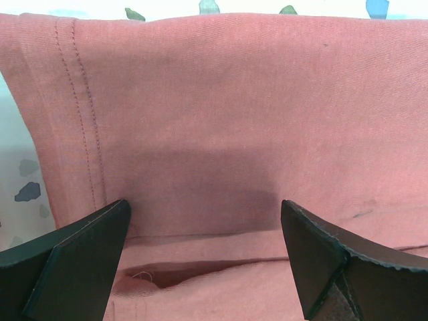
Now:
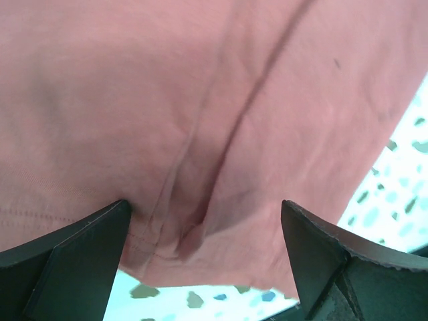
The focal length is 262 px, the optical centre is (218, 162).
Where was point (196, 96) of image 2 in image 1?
hidden
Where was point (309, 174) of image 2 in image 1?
hidden
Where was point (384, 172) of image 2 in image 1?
out of view
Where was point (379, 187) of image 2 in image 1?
out of view
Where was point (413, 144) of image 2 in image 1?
out of view
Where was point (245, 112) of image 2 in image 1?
hidden
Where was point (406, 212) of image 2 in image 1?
out of view
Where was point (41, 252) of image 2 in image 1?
on the gripper
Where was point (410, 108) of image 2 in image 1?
out of view
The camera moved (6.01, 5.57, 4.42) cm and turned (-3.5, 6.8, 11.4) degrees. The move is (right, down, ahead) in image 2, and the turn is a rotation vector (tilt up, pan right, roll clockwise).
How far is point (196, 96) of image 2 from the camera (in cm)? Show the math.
Same point in image 1: hidden, so can't triangulate
Depth: about 14.0 cm
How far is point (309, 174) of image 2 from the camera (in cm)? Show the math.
Same point in image 1: hidden, so can't triangulate
Depth: about 18.6 cm
